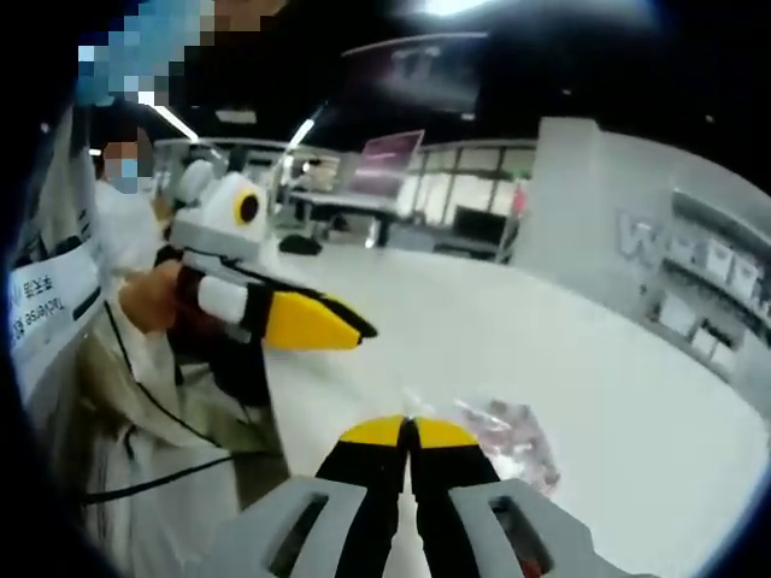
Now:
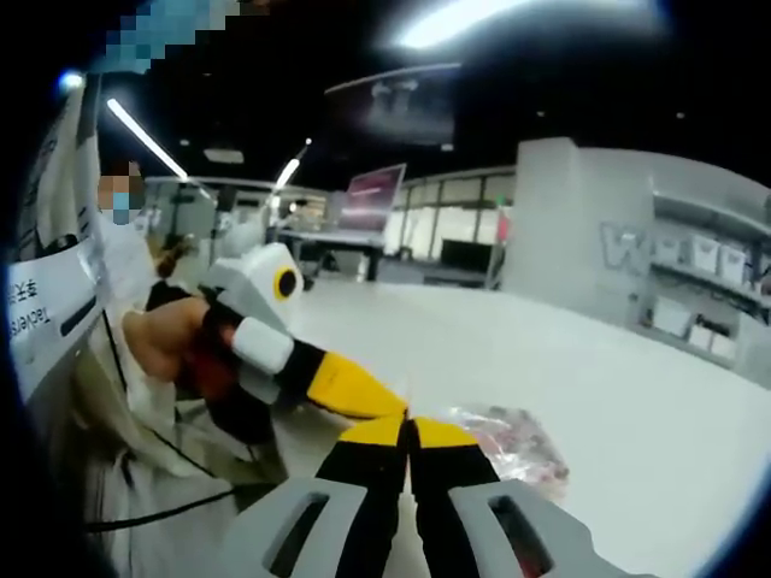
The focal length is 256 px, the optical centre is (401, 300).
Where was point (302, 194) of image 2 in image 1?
[316, 154]
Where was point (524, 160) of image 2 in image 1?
[546, 137]
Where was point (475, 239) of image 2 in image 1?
[489, 209]
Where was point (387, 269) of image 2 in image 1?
[398, 233]
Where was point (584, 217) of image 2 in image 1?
[602, 201]
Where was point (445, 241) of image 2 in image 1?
[459, 208]
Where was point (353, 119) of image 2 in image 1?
[372, 82]
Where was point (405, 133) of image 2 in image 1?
[425, 98]
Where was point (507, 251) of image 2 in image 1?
[521, 225]
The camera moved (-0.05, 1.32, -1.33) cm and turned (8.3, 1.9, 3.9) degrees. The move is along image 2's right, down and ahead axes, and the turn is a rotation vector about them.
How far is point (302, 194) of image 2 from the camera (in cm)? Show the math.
Match in image 1: (316, 154)
Lens distortion: too large to triangulate
Estimated depth ~ 531.7 cm
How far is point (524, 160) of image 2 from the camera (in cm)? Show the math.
Match in image 1: (546, 137)
Lens distortion: too large to triangulate
Estimated depth ~ 254.8 cm
